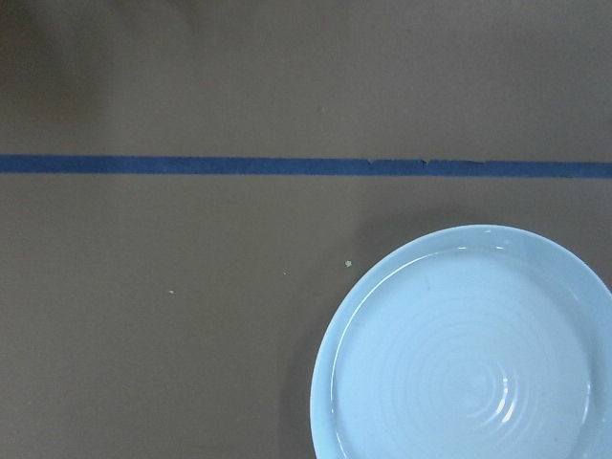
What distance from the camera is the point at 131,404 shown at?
9.21 inches

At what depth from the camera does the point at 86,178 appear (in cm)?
23.3

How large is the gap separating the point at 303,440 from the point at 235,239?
4.59 inches

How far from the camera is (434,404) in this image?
0.817 ft

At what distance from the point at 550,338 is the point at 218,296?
19.0cm

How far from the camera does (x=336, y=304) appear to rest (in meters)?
0.248

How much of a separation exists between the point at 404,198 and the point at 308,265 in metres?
0.067

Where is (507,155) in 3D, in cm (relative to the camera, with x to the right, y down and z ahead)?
(11.8, -4.5, 26.2)

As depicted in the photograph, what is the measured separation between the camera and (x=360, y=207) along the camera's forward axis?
251mm

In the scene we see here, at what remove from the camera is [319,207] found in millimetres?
248

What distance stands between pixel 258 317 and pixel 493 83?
0.192m

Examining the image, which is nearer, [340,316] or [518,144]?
[340,316]

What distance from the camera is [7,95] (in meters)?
0.229

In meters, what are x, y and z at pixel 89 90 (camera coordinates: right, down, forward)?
(-0.114, -0.075, 0.234)

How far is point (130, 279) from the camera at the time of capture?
0.771 feet

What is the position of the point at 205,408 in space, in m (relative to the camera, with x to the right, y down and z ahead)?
(-0.054, 0.095, 0.238)

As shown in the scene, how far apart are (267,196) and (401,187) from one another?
0.250ft

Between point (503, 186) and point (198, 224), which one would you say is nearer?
point (198, 224)

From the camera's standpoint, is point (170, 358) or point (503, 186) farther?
point (503, 186)

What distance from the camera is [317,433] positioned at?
0.759ft

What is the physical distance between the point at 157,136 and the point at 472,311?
198 mm
